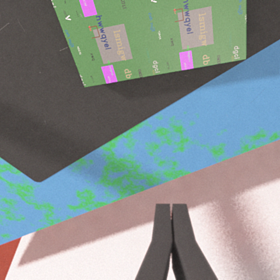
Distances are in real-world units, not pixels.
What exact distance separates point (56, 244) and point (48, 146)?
21.17 inches

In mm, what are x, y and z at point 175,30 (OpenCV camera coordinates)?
(39, -119, 323)

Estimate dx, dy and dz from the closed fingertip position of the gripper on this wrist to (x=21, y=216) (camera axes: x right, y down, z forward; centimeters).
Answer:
(-24.7, 11.5, 46.5)

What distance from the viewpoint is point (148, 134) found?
1.492 ft

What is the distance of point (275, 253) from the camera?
546 mm

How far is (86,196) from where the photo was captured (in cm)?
55.5

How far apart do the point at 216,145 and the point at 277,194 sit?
0.853 ft

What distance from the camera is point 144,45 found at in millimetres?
335

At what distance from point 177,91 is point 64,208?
0.328 meters

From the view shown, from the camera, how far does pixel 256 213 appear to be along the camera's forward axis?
0.621m

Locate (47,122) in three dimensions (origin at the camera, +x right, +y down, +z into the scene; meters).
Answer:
(-0.136, -0.026, 0.447)

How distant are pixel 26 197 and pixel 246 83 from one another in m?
0.434

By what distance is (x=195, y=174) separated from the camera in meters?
0.796

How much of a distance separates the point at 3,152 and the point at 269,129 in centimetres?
41.9

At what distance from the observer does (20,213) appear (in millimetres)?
595

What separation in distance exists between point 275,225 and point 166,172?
262 mm

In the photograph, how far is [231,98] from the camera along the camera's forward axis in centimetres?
40.9

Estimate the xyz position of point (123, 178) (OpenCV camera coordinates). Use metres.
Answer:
(-0.028, 0.066, 0.519)

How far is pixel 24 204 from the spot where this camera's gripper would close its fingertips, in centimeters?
50.6

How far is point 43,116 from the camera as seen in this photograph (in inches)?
17.34
